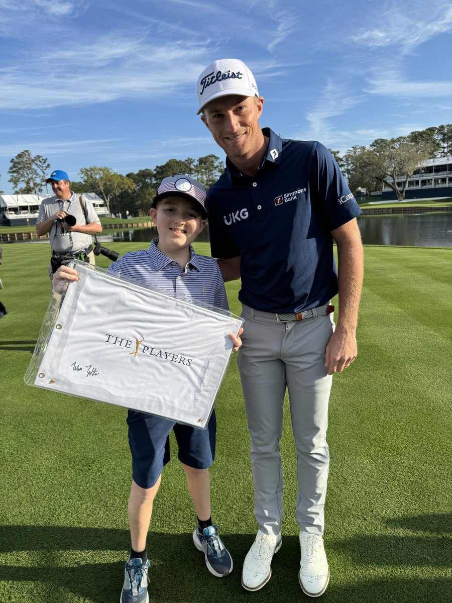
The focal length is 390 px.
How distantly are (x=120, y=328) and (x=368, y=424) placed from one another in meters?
2.45

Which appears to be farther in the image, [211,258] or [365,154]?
[365,154]

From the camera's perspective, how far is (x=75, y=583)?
2.05 m

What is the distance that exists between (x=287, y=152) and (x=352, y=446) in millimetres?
2246

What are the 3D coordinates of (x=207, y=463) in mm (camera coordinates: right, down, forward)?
(-102, 878, 2131)

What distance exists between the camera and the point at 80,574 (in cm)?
209

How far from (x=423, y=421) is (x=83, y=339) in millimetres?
2883

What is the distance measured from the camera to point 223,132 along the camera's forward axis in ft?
6.38

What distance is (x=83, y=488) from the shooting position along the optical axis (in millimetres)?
2701

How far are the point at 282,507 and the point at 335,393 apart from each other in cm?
171

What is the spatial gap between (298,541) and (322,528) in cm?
24

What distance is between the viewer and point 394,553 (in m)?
2.13

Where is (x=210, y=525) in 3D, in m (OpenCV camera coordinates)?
(-0.09, 1.27, 2.24)

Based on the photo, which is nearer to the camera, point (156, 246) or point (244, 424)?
point (156, 246)

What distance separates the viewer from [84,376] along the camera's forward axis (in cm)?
176

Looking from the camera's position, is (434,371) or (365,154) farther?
(365,154)

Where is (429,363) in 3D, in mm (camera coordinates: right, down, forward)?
(2298, 696, 4445)

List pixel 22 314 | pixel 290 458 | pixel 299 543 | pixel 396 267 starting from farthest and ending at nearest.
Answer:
pixel 396 267 → pixel 22 314 → pixel 290 458 → pixel 299 543

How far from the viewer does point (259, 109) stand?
6.68ft

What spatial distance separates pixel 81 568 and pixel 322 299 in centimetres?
196

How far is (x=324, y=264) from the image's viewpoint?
6.97ft

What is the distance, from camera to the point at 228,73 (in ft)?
6.08

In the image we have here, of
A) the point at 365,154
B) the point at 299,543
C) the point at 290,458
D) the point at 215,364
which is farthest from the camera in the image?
the point at 365,154
